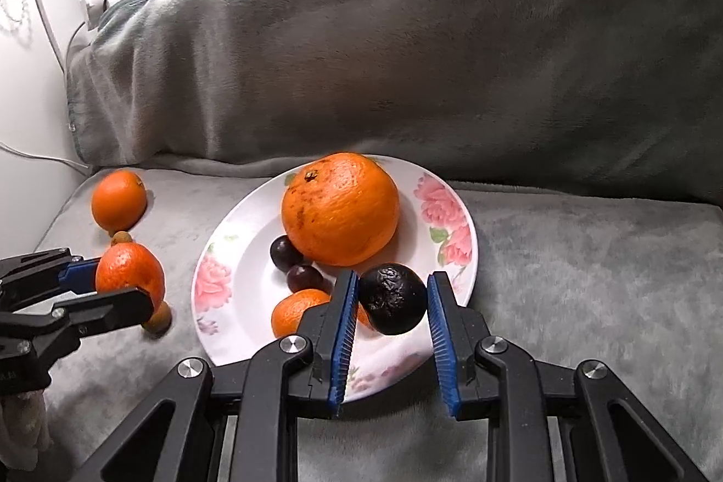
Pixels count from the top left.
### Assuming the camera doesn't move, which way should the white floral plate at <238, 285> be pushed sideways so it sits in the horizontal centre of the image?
Right.

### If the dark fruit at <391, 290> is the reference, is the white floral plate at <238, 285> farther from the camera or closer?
Farther.

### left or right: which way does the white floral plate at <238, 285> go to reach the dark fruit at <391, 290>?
Right.

